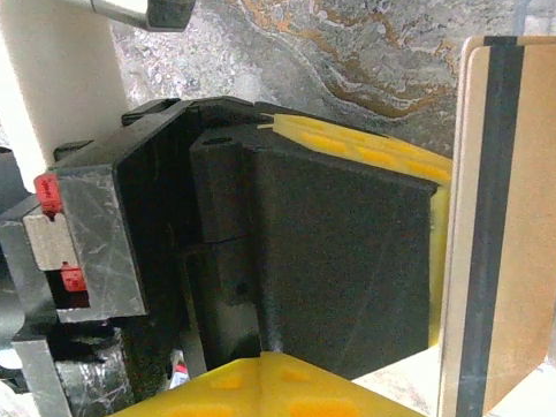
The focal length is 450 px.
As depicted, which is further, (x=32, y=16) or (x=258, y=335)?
(x=258, y=335)

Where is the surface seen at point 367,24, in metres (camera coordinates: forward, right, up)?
(0.137, 0.027, 0.055)

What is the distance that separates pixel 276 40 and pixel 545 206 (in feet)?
0.328

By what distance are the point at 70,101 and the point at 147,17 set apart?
0.092 feet

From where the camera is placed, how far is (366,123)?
0.146 meters

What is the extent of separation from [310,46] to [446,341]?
0.102m

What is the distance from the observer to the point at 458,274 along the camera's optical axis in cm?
8.6

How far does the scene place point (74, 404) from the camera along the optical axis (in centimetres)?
7.0

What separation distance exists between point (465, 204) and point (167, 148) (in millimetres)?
56

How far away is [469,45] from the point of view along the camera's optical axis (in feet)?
0.241

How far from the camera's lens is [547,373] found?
136 millimetres

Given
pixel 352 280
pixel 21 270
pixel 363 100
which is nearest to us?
pixel 21 270

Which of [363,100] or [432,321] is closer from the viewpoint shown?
[432,321]

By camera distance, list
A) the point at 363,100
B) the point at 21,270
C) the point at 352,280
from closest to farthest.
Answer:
the point at 21,270, the point at 352,280, the point at 363,100

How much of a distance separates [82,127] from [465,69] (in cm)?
7.4

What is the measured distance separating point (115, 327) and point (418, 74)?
0.109 meters

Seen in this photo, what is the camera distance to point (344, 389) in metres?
0.075

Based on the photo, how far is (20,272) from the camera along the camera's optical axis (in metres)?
0.067

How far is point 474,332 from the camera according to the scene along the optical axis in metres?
0.092

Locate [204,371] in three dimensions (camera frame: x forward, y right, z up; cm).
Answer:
(10.3, -1.7, -3.8)

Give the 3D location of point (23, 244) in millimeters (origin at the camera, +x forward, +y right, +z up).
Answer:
(65, -38, -5)

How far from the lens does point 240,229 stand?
9.1 cm

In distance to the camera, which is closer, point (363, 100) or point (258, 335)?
point (258, 335)
